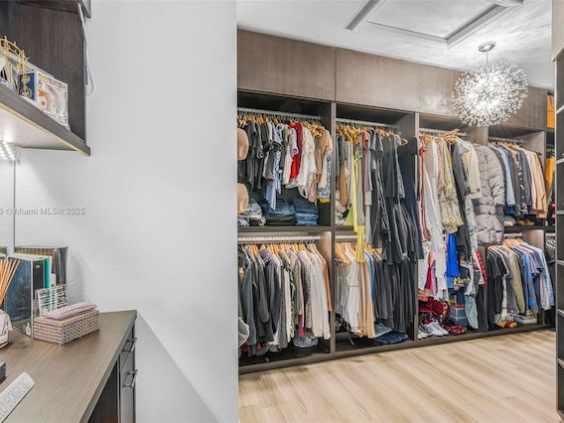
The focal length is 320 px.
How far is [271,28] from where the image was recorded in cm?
240

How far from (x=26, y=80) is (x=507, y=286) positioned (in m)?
3.92

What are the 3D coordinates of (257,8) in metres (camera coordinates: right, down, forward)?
(-0.17, -1.38, 2.18)

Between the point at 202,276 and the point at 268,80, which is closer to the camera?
the point at 202,276

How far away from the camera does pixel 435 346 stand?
296cm

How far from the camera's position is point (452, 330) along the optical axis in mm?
3123

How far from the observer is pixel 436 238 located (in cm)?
280

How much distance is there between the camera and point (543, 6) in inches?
84.7

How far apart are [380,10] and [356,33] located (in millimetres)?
274

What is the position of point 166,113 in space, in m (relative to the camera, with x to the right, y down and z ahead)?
(-0.50, -0.43, 1.39)

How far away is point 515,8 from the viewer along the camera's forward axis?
7.12 ft

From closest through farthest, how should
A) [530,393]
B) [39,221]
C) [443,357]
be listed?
[39,221], [530,393], [443,357]

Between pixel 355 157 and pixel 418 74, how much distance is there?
3.31ft

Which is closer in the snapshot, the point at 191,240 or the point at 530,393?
the point at 191,240

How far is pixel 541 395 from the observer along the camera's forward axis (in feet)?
7.07

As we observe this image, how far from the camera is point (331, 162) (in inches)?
104

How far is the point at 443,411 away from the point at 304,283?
118 centimetres

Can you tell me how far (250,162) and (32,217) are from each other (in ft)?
4.91

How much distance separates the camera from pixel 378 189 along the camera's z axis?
8.61 ft

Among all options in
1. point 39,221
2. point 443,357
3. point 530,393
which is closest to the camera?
point 39,221

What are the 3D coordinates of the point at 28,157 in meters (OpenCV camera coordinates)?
(-0.96, -0.21, 1.20)

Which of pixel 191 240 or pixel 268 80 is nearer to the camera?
pixel 191 240

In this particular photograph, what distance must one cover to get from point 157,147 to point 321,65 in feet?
5.75
